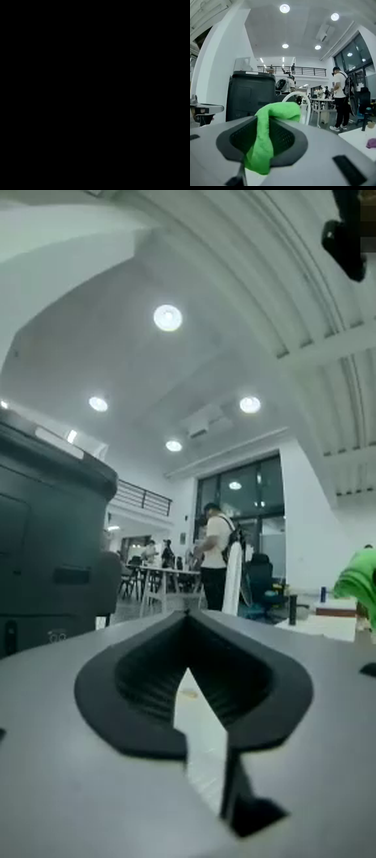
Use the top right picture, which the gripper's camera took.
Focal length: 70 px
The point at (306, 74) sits 5.74 metres from the camera.
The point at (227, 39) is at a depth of 0.37 metres.
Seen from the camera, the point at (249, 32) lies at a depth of 3.10 metres.
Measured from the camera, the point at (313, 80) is 5.72 metres away.
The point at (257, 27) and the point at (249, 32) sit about 0.71 metres from each other.
